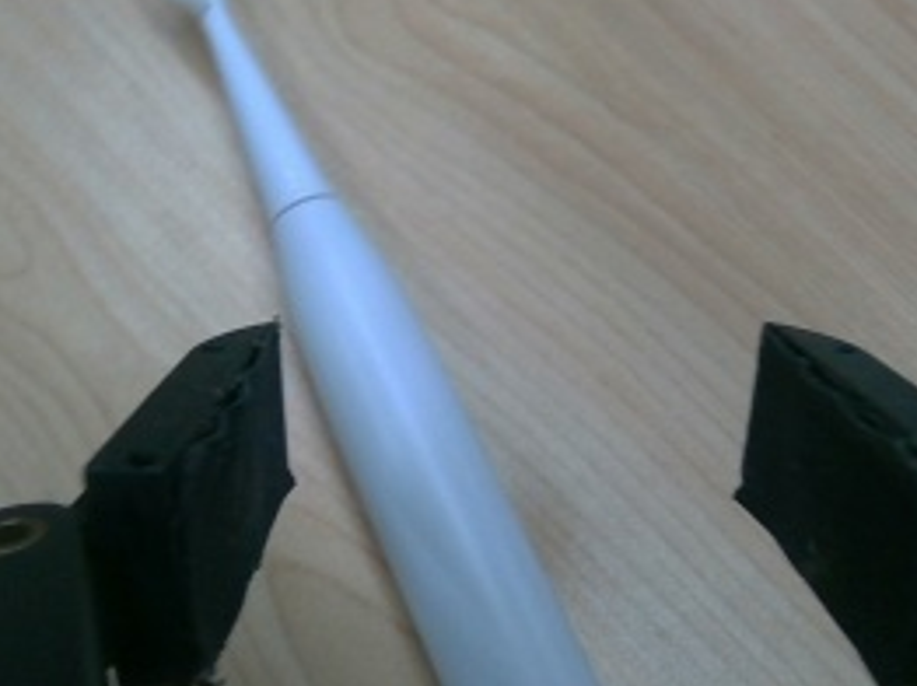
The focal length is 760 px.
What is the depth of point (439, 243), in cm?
17.4
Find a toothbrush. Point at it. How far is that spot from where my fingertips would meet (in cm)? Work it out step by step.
Where the fingertips would meet: pixel (513, 369), depth ≈ 11.2 cm
Toothbrush: pixel (519, 684), depth ≈ 10.1 cm
Forward = object depth − fingertip depth = 10.1 − 11.2 = -1.1 cm
Right of the fingertips ≈ 0.0 cm
Down from the fingertips ≈ 4.2 cm
Total distance = √(forward² + right² + down²) = √((-1.1)² + 0.0² + 4.2²) = 4.3 cm
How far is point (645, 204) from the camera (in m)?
0.184
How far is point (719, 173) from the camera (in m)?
0.190
